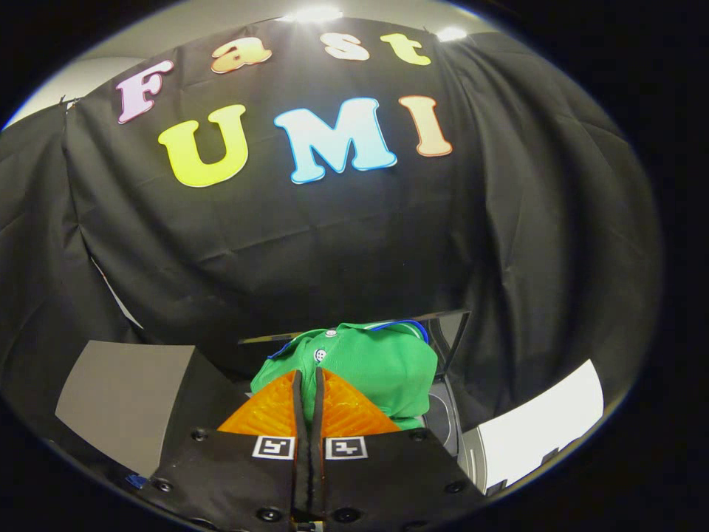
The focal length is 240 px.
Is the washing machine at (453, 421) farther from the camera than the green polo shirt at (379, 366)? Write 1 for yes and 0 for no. 1
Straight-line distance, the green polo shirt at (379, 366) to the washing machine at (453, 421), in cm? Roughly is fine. 41
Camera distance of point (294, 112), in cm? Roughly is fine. 64
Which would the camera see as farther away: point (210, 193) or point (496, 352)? point (496, 352)
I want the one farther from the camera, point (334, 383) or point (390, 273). point (390, 273)
